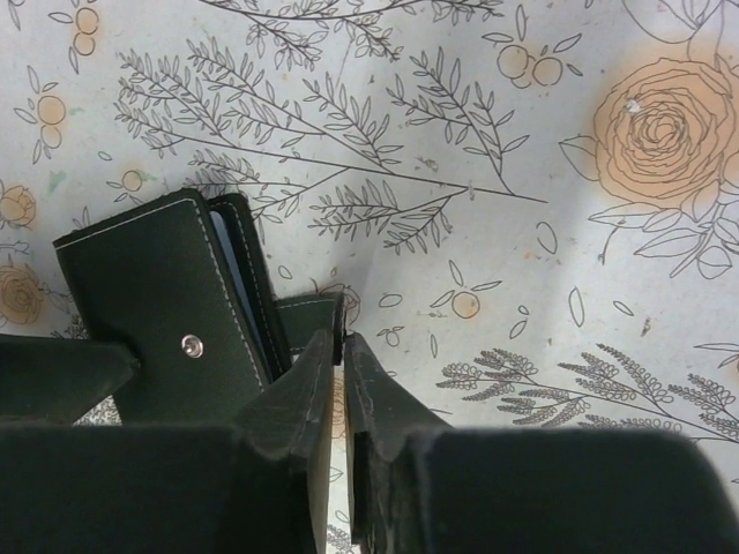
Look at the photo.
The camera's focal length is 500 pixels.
Prompt: Please determine how far apart the point at (x=42, y=406) and the point at (x=136, y=380) are. Measure in millimetres.
Response: 35 millimeters or so.

Prompt: Please determine how far apart the point at (x=729, y=150) and the point at (x=189, y=75) are. Measure in millimetres.
Response: 171 millimeters or so.

Prompt: Please determine how far apart the point at (x=337, y=468) and the point at (x=188, y=149) are. Measure in millimetres.
Response: 133 millimeters or so.

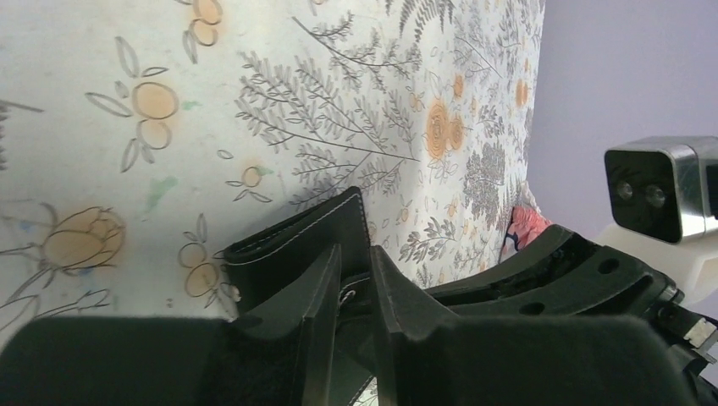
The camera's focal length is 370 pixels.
Prompt: Please determine how far apart the point at (x=540, y=142) and the point at (x=514, y=210) are. Measure in millimetres.
Response: 167 millimeters or so.

Prompt: Please determine how far apart the point at (x=448, y=181) and the point at (x=507, y=233) are. Measure in millimetres.
Response: 245 millimeters or so.

Prompt: Please determine how far apart the point at (x=80, y=192) and the point at (x=92, y=221) are. Measure in millimetres.
Response: 8 millimeters or so.

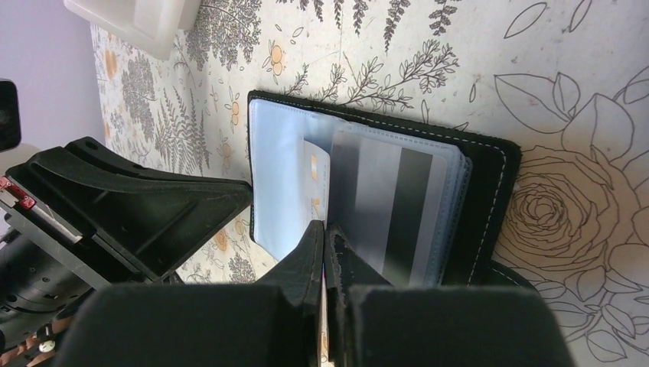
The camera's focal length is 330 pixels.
Prompt: Please determine how far apart the point at (x=241, y=147) and the point at (x=512, y=280) are. Measure in millimetres.
Response: 186 millimeters or so.

Prompt: Please determine how far apart the point at (x=634, y=277) and the point at (x=485, y=151) are. Measure in millimetres.
Response: 51 millimeters or so.

Prompt: Please determine how far apart the point at (x=449, y=165) and the point at (x=556, y=175) are. Measure in millimetres.
Response: 30 millimeters or so.

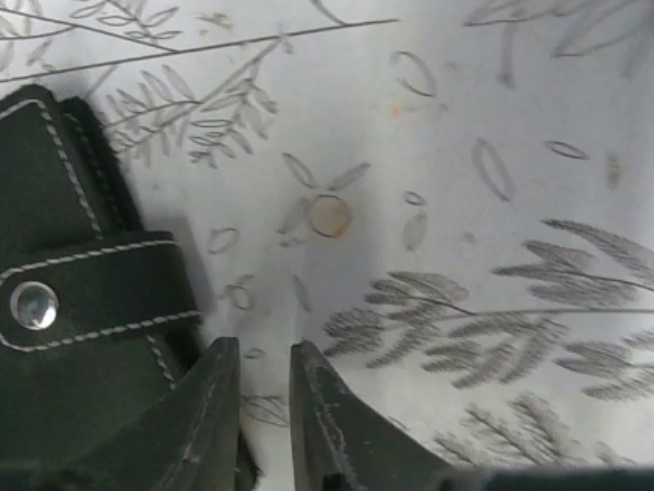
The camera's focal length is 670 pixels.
Prompt: Please determine how far apart the point at (x=617, y=17) and the point at (x=252, y=429) are. Measure in millimetres.
Response: 115 millimeters or so.

Prompt: Please determine how far apart the point at (x=216, y=407) and the point at (x=542, y=222) are. Measure in millimetres.
Response: 74 millimeters or so.

Prompt: Please determine how far apart the point at (x=25, y=173) and the point at (x=376, y=468) are. Measure in millimetres.
Response: 108 millimeters or so.

